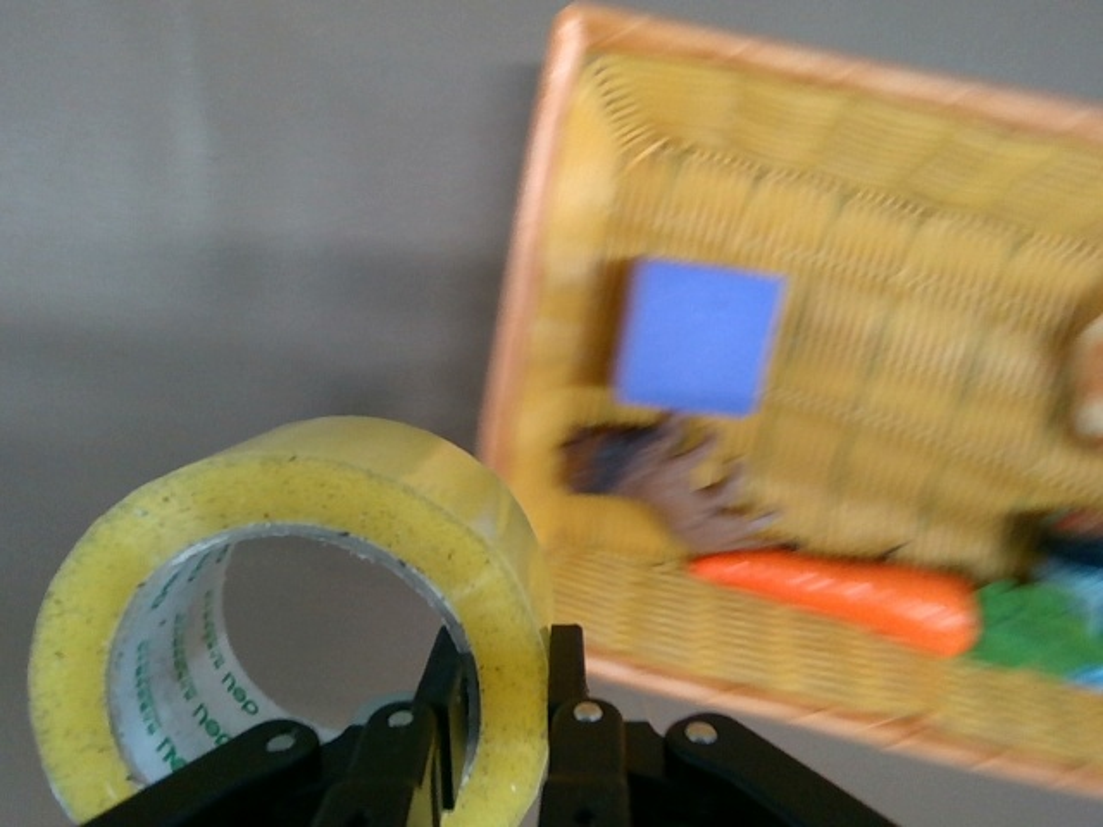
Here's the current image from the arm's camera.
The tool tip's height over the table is 203 millimetres.
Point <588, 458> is 23 millimetres above the table.
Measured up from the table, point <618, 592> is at 22 millimetres.
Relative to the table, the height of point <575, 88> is 64 millimetres.
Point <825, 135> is 37 millimetres above the table.
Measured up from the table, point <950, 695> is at 36 millimetres.
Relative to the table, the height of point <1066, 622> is 43 millimetres.
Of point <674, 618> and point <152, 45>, point <674, 618> is higher.
